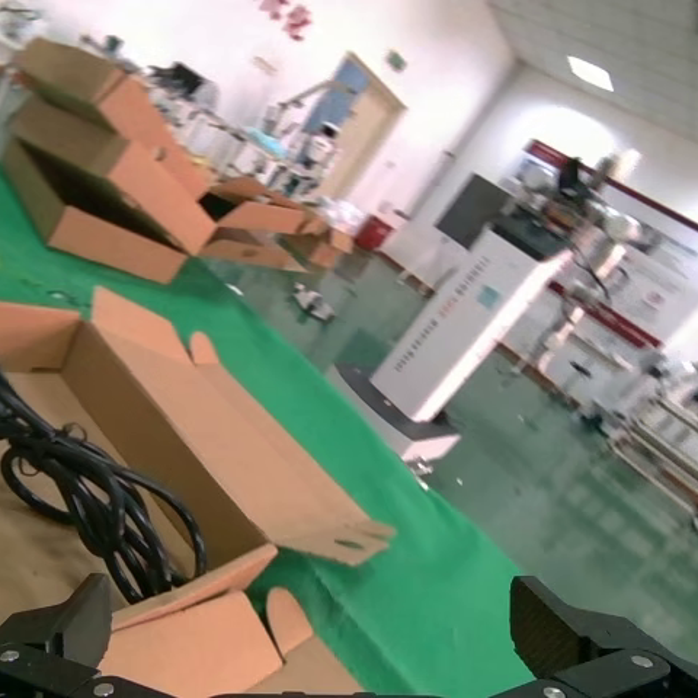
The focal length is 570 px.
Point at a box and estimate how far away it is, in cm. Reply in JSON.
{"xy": [79, 80], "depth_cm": 62.0}
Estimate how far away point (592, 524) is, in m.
3.74
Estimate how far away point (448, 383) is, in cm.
247.8
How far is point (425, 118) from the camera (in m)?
6.68
